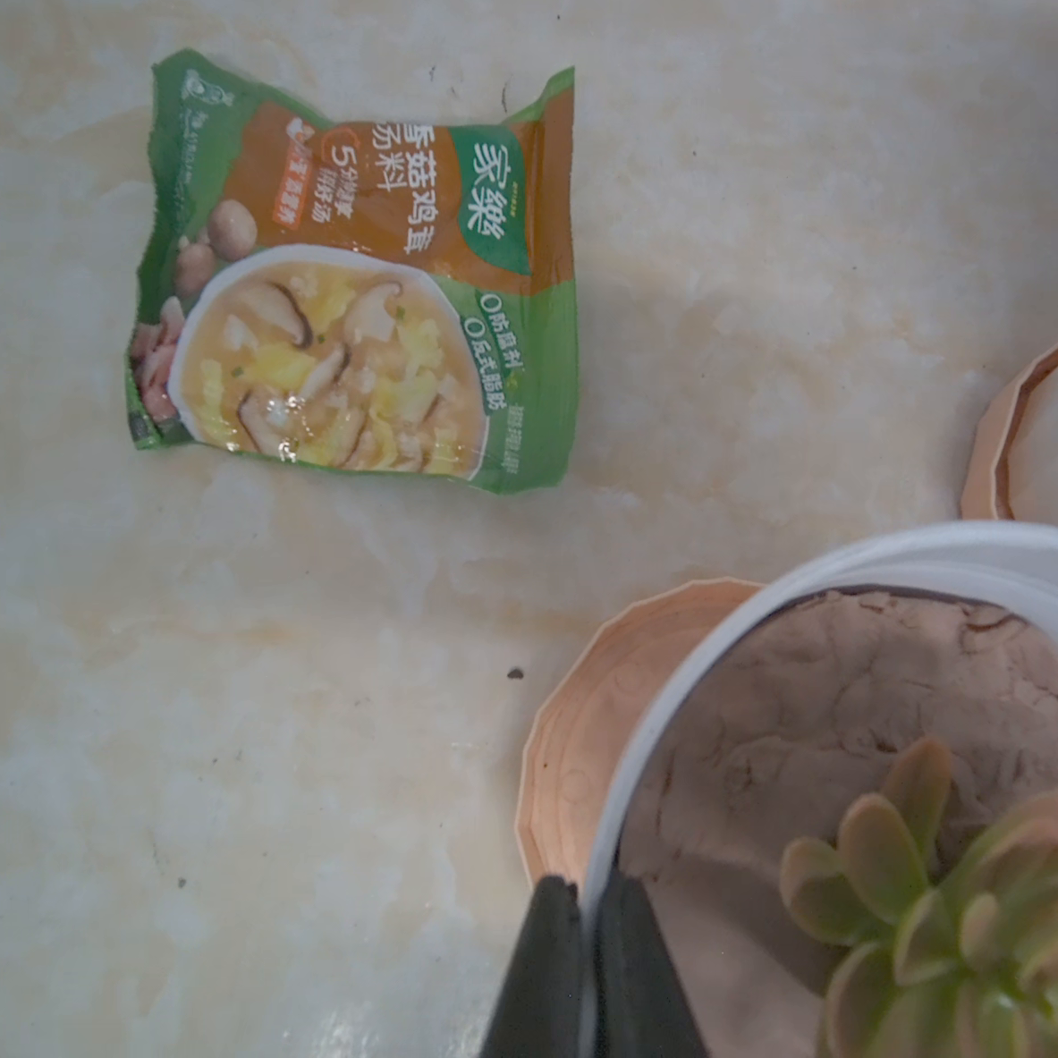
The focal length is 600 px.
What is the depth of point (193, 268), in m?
0.19
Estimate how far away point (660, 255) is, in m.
0.23
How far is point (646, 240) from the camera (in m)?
0.23
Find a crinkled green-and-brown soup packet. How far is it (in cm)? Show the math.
Location: (356, 329)
Edges: (142, 261), (574, 283)
Size in pixels = √((574 − 142)² + (283 − 261)²) = 433 px
Physical size ≈ 13.9 cm
Depth = focal length × physical size / size in pixels = 600 × 13.9 / 433 = 19.3 cm
